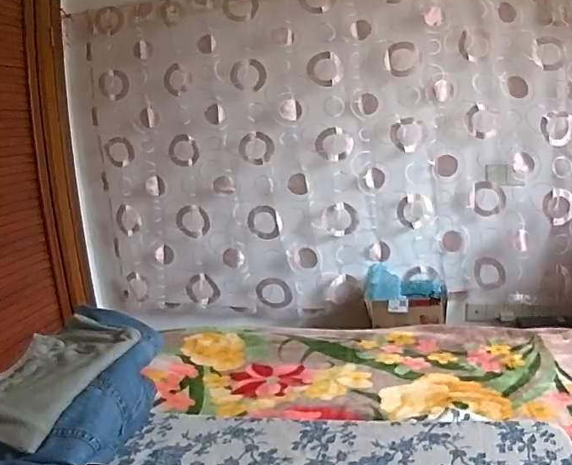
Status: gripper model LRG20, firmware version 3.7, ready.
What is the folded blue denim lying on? The folded blue denim is lying on the bed.
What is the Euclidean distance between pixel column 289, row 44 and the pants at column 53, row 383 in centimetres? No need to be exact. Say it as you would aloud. one hundred eighty-eight centimetres
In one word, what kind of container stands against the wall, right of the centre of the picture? Box
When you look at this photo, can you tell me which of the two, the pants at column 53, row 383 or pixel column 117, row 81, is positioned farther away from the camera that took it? pixel column 117, row 81
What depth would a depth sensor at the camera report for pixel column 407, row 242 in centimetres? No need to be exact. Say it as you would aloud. two hundred twenty centimetres
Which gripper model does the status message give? LRG20
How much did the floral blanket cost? Can't tell from the photo.
